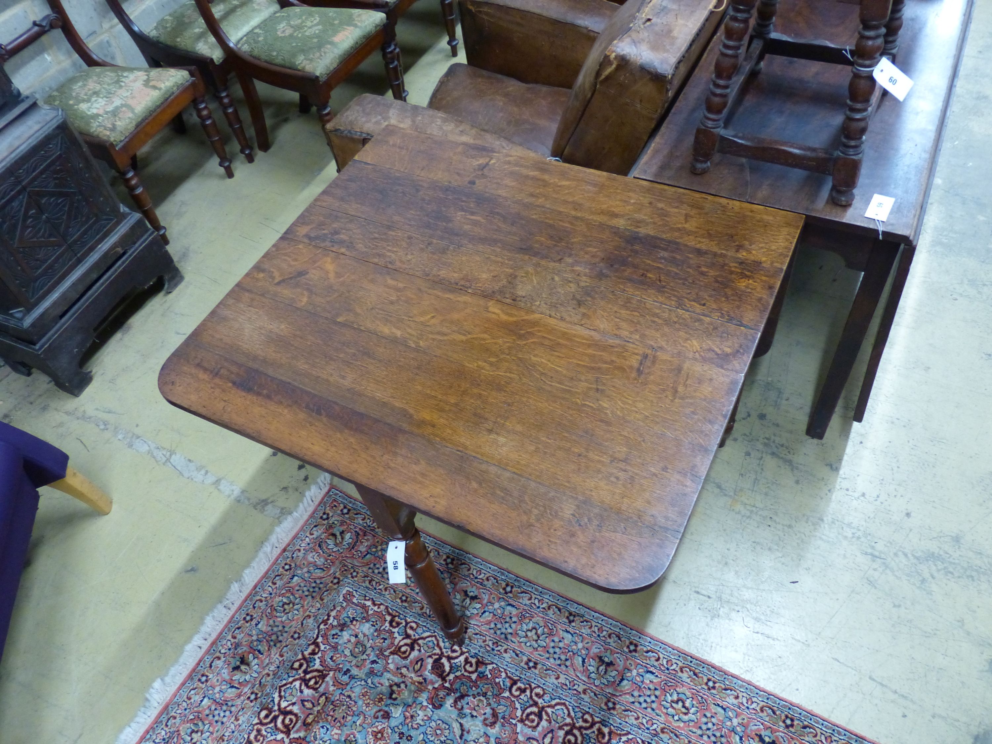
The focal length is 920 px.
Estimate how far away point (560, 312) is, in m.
1.574
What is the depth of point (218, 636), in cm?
195.3
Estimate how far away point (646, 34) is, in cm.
175.3
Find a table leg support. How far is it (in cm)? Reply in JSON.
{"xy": [852, 335], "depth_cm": 188.7}
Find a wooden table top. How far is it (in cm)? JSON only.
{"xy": [501, 345], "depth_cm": 154.0}
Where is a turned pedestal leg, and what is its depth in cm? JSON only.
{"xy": [415, 559], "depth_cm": 167.0}
